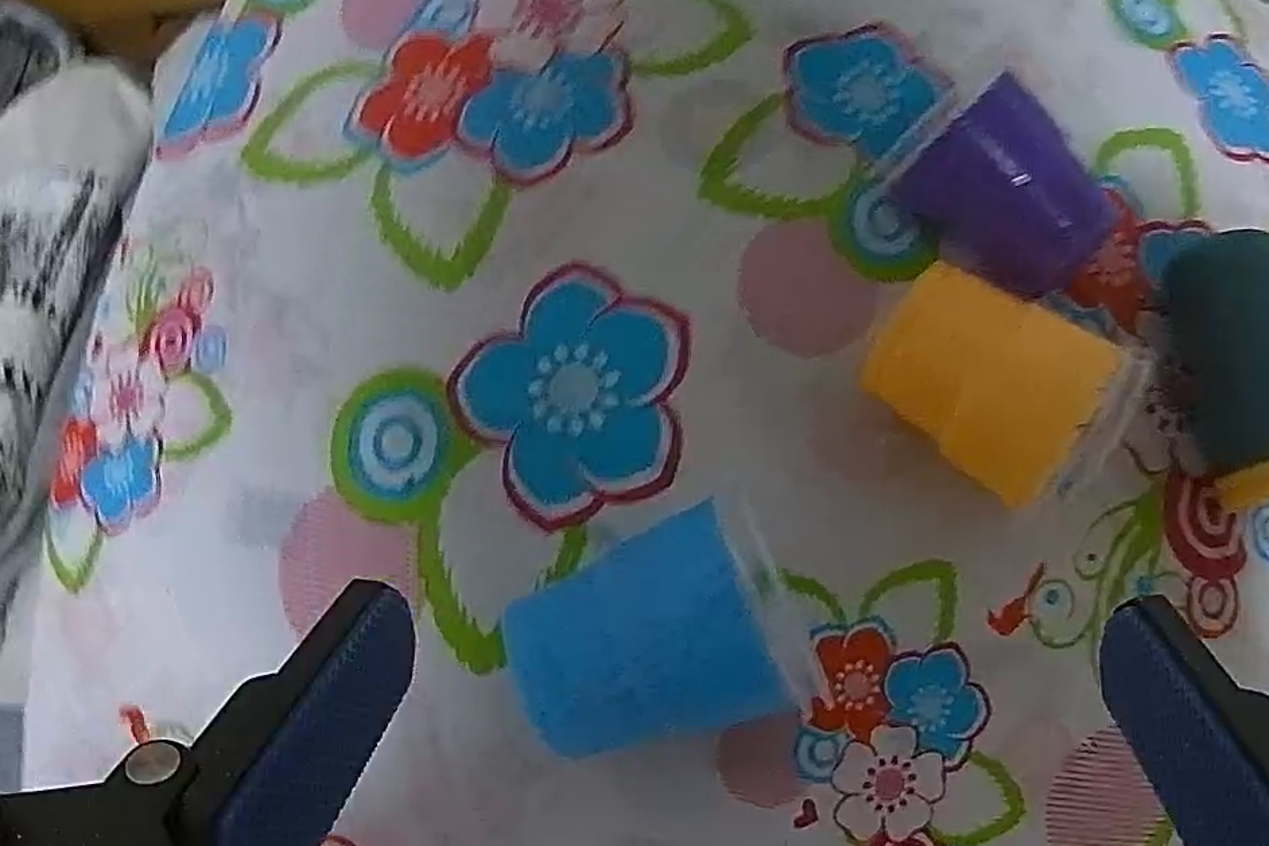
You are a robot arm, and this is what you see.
which is deeper the flowered tablecloth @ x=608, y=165 or the orange cup @ x=994, y=383
The flowered tablecloth
Grasp planning: width of the orange cup @ x=994, y=383?
7 cm
Tell me the distance between the camera and the purple cup @ x=998, y=186.
28 cm
From the camera's point of view, which is nearer: the dark teal cup @ x=1257, y=361 or the blue cup @ x=641, y=631?
The blue cup
